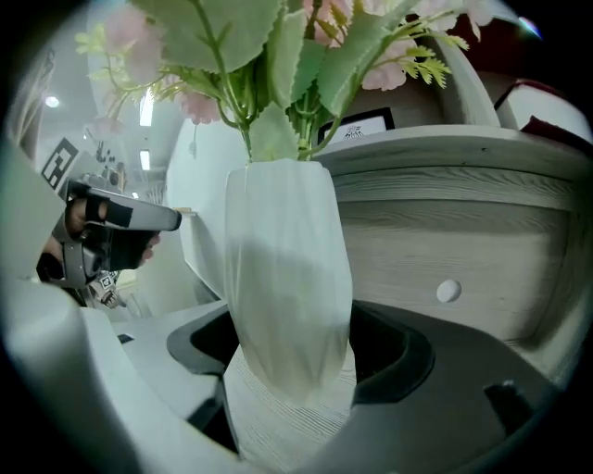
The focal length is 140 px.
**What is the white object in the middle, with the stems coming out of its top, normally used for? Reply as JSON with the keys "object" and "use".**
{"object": "vase", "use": "holding and displaying flowers"}

**How far back from the lens is the surface at column 359, row 231?**
Looks like 263 millimetres.

**What's the distance from my viewpoint to the surface at column 353, row 234?**
It's roughly 271 millimetres from the lens.

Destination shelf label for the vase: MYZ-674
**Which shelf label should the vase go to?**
MYZ-674

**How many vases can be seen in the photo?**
One vase

**Which is nearest the camera out of the white ribbed vase near column 288, row 288 and the surface at column 221, row 289?**
The closer one is the white ribbed vase near column 288, row 288.

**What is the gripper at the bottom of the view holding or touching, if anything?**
The white vase is between the gripper's jaws.

**Tell me: the surface at column 257, row 128 or the surface at column 223, row 162, which is nearer the camera?**
The surface at column 257, row 128 sits closer.

